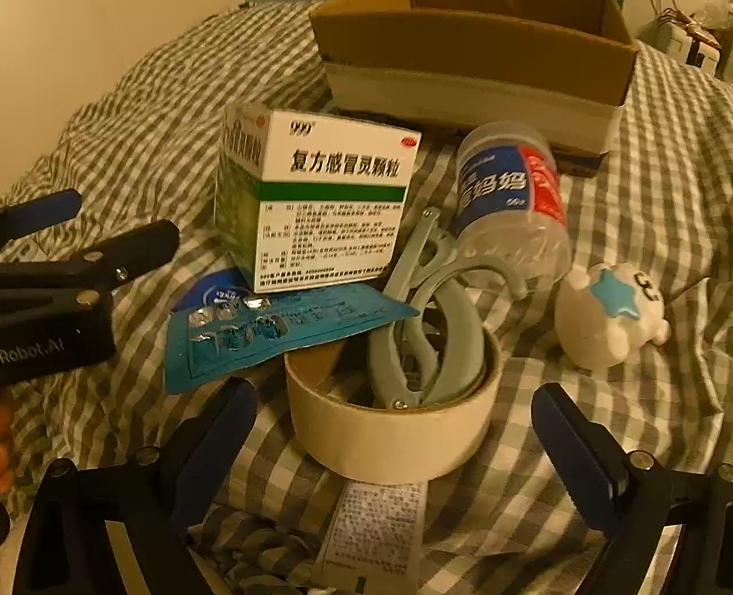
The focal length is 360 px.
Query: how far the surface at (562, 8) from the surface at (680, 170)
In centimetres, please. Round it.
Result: I'd say 19 centimetres.
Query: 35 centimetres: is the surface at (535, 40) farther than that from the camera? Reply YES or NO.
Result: NO
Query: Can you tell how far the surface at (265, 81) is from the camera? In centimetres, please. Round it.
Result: It's about 33 centimetres away.
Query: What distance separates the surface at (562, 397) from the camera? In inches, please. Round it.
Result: Maybe 4 inches.
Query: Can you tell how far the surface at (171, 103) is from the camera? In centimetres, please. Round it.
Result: 35 centimetres.
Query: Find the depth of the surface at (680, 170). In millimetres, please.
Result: The depth is 190 millimetres.
